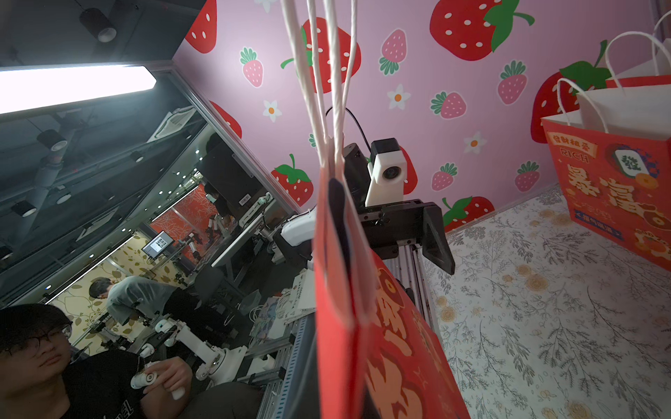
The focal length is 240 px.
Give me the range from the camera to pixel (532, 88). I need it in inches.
23.8 in.

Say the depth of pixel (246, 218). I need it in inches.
40.5 in.

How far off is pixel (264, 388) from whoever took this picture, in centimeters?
82.9 cm.

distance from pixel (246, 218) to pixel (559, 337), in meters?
1.007 m.

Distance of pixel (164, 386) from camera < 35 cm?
No.

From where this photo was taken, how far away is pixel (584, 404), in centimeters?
36.5 cm.

